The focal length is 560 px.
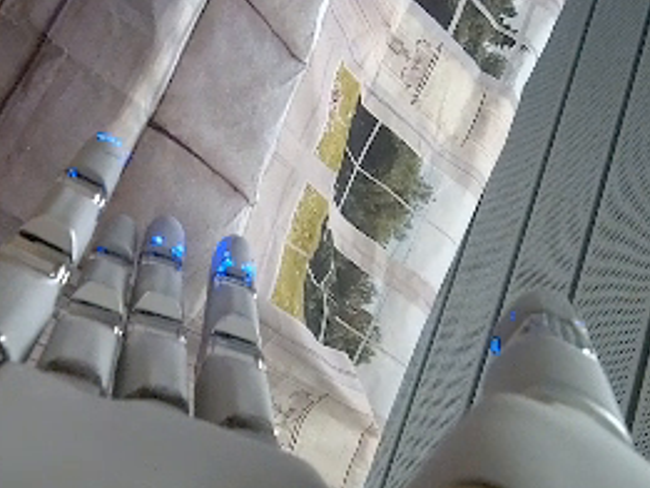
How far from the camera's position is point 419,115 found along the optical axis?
2.967 feet

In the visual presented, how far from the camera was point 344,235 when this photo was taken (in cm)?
82.3

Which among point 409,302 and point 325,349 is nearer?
point 325,349

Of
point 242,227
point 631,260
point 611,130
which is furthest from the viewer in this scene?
point 611,130

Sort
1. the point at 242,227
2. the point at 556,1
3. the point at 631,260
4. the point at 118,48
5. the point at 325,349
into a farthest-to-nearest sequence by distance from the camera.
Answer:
the point at 631,260
the point at 556,1
the point at 325,349
the point at 242,227
the point at 118,48

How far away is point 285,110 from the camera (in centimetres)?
68.3

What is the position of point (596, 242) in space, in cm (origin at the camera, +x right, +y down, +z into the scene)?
(68.4, 0.3, 164.6)

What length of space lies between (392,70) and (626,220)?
39.76 inches

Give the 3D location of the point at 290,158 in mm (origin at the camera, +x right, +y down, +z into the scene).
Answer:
(-48, -95, 685)

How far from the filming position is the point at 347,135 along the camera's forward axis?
778mm

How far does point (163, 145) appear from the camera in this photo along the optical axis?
55.0 cm

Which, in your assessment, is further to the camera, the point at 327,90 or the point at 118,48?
the point at 327,90

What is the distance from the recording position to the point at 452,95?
3.095ft

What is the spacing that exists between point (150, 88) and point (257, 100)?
0.143 m

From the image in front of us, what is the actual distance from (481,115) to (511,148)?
1149 millimetres

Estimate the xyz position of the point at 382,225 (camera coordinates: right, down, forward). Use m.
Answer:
(0.075, -0.024, 0.855)

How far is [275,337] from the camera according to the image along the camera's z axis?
2.116 feet

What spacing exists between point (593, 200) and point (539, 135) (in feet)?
1.132

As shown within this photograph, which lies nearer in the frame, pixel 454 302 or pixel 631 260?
pixel 631 260

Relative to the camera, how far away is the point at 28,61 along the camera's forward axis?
487mm

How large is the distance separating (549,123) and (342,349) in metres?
1.456

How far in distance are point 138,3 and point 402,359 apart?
569 millimetres

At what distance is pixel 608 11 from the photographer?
210.4 centimetres
